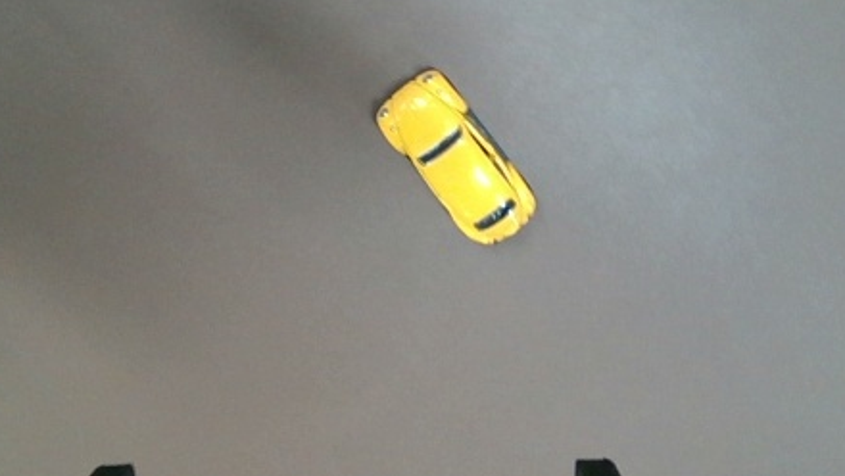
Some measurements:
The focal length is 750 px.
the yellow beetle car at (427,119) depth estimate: 38.4 cm
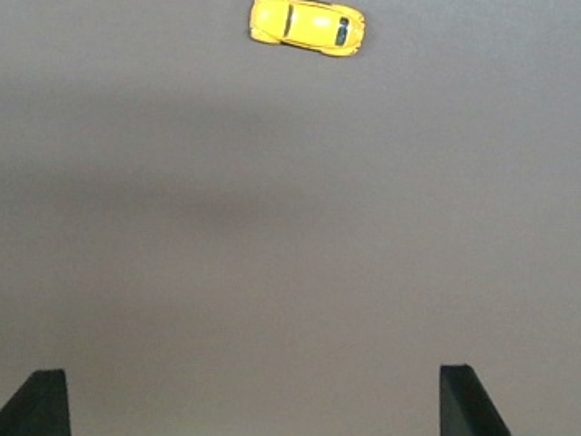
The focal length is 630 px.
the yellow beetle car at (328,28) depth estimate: 55.7 cm
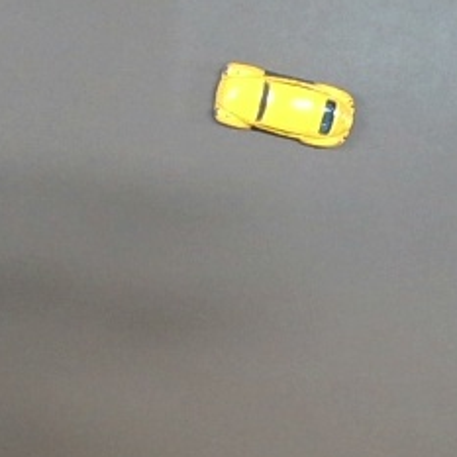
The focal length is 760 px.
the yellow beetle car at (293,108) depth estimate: 54.9 cm
